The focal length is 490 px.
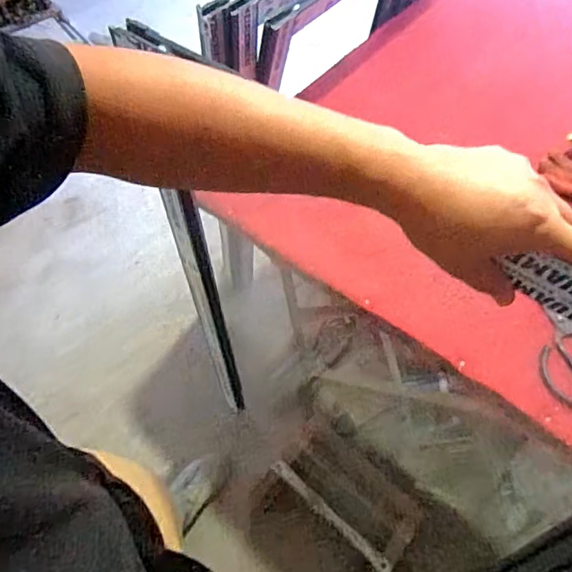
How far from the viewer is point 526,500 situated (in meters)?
1.185

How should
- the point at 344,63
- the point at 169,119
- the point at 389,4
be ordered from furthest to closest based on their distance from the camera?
the point at 389,4
the point at 344,63
the point at 169,119

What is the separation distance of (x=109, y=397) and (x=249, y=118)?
5.251 feet

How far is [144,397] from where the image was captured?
174.0cm

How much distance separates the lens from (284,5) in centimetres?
85.9

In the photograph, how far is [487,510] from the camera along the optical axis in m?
1.243

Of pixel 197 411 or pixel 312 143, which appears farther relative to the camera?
pixel 197 411

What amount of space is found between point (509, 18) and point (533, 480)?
3.811 ft

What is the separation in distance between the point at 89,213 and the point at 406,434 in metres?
1.595

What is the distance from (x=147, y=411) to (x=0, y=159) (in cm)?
153.3

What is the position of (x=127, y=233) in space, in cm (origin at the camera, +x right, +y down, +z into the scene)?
(-67.7, -23.8, 208.6)

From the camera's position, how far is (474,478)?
4.118ft

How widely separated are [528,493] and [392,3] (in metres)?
1.339

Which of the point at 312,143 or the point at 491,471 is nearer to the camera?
the point at 312,143

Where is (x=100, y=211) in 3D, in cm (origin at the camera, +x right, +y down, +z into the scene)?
(-82.5, -34.6, 215.0)

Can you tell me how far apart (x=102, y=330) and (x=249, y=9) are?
1384 millimetres

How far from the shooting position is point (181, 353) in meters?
1.808

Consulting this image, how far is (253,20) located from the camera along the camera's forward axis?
83.7 cm

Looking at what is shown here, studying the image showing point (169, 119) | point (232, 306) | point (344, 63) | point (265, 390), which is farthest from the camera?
point (232, 306)

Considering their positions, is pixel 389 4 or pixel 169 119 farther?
pixel 389 4

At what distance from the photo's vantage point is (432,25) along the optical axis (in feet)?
4.076

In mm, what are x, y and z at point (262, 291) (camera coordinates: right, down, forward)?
(-93, 1, 1842)

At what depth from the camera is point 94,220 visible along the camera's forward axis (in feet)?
7.013
